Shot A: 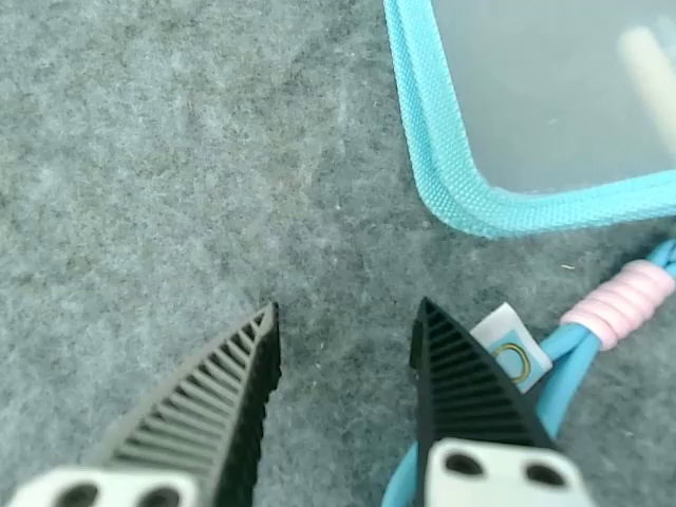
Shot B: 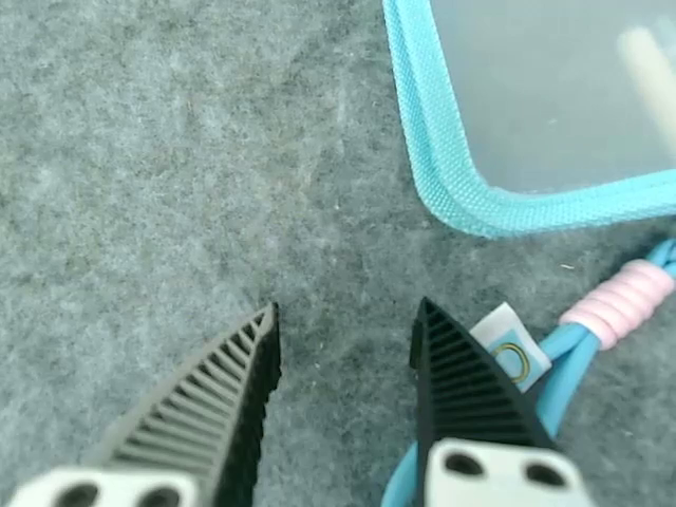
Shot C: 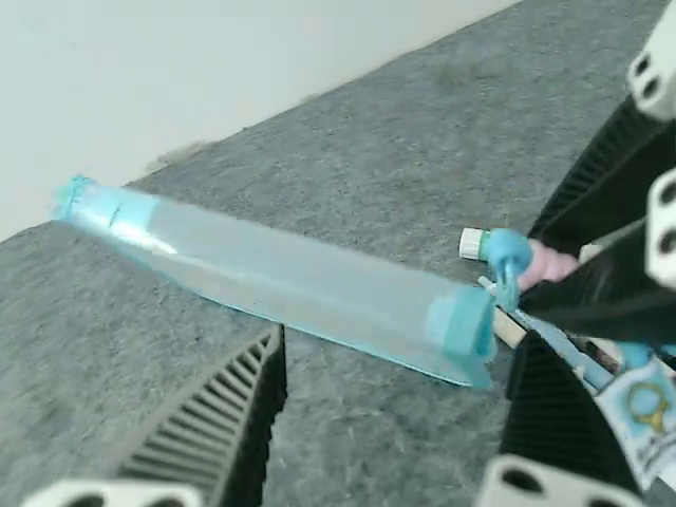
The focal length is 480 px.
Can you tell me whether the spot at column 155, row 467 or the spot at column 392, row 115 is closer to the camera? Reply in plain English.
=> I'd say the spot at column 155, row 467.
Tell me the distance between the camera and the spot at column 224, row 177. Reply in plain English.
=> 40.1 centimeters.
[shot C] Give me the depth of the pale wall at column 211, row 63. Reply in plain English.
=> Close to 38.6 centimeters.
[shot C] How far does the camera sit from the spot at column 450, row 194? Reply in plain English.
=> Roughly 31.8 centimeters.
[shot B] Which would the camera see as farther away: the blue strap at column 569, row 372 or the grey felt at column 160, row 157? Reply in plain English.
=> The grey felt sits farther back.
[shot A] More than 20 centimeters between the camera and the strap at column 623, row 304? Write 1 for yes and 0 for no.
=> 0
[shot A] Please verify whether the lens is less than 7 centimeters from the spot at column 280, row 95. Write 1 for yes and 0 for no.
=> 0
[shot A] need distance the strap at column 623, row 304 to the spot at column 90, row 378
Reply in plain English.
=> approx 15.9 centimeters
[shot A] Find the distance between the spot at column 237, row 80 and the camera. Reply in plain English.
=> 16.1 centimeters, roughly.
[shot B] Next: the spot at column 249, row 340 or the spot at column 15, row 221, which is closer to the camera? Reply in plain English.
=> Should be the spot at column 249, row 340.
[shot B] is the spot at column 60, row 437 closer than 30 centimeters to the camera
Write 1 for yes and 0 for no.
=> 1
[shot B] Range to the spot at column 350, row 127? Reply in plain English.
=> Roughly 15.4 centimeters from the viewpoint.
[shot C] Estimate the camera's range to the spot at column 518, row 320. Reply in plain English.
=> 24.2 centimeters or so.
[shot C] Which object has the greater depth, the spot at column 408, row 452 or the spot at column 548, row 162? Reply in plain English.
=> It would be the spot at column 548, row 162.
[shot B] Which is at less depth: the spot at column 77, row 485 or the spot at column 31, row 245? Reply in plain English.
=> Going with the spot at column 77, row 485.
